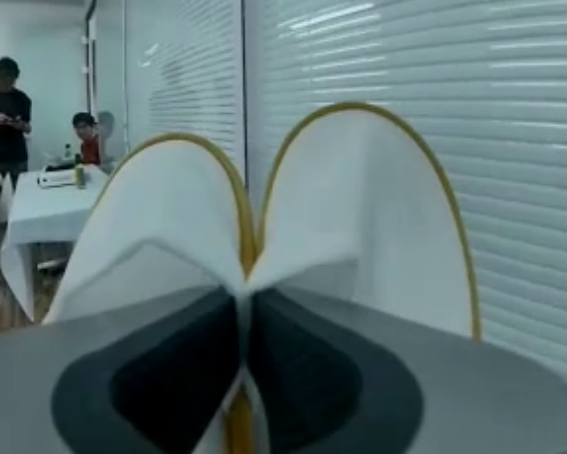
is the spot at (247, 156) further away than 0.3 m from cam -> Yes.
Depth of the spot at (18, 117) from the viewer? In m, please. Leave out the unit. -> 1.755
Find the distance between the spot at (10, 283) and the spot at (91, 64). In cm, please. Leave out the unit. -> 255.7
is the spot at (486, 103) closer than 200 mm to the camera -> No.
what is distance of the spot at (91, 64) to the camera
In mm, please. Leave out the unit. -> 2435
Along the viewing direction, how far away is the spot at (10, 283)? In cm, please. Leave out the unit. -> 105.2
